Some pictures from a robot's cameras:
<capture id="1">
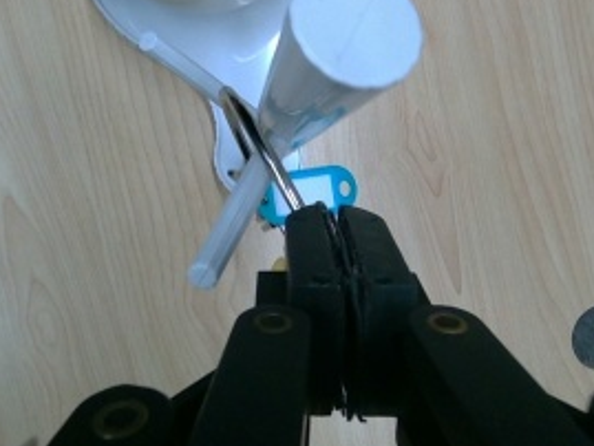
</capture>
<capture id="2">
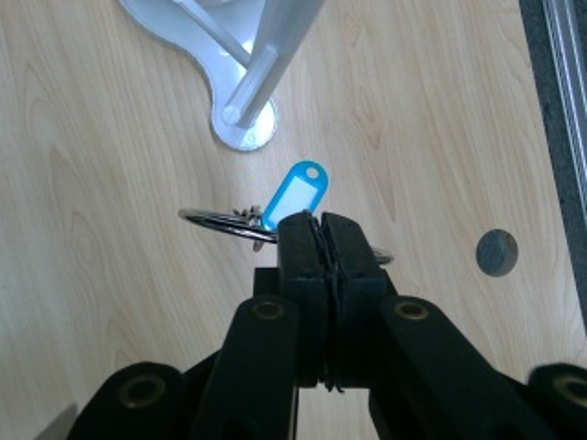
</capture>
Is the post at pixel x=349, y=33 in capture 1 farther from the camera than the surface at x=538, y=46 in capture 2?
no

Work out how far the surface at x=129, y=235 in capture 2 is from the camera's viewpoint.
339mm

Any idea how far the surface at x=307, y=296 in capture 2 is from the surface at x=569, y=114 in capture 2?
1386mm

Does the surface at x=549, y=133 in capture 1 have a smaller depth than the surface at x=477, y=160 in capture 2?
yes

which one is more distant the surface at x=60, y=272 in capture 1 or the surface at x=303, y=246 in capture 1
the surface at x=60, y=272 in capture 1

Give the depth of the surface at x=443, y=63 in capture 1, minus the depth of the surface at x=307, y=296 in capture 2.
259mm

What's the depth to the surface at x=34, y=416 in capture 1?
309mm

